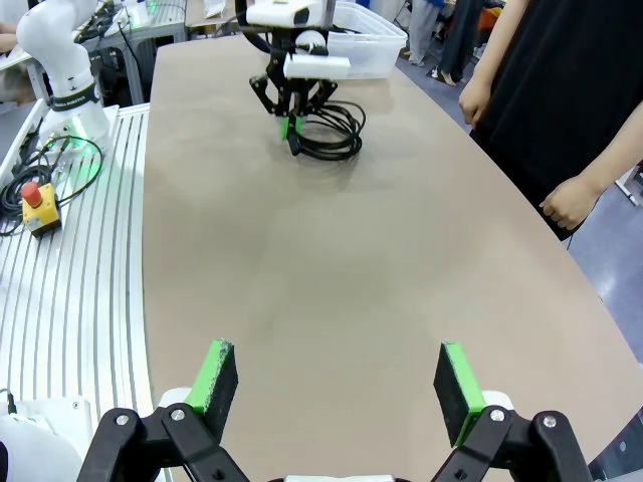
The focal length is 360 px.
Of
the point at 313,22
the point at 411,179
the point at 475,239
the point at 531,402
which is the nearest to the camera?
the point at 531,402

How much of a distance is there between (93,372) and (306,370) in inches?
13.49

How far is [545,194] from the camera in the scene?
70.5 centimetres

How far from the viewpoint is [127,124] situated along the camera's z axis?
84.7 centimetres

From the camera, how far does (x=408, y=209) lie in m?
0.51

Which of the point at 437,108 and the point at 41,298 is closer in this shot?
the point at 41,298

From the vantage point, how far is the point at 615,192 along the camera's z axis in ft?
7.64

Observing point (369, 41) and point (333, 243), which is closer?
point (333, 243)

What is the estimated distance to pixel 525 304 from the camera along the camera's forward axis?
420 mm

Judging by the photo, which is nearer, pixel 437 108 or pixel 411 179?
pixel 411 179

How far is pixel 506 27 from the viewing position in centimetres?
64.4

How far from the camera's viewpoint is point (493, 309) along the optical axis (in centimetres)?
41.0

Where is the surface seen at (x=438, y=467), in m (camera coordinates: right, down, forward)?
(0.110, 0.209, 0.291)

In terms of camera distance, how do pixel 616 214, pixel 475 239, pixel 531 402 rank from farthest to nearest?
1. pixel 616 214
2. pixel 475 239
3. pixel 531 402

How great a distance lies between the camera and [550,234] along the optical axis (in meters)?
0.51

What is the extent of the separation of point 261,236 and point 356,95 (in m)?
0.43

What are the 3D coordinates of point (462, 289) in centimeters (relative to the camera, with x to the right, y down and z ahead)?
(17.2, 5.1, 42.7)

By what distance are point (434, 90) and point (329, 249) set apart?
2934 mm

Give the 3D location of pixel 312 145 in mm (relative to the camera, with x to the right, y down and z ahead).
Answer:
(-17, -163, 556)

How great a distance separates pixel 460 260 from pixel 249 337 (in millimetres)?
283

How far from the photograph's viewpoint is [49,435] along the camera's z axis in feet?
1.07

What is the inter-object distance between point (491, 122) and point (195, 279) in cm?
74.7

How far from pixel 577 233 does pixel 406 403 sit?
7.176ft
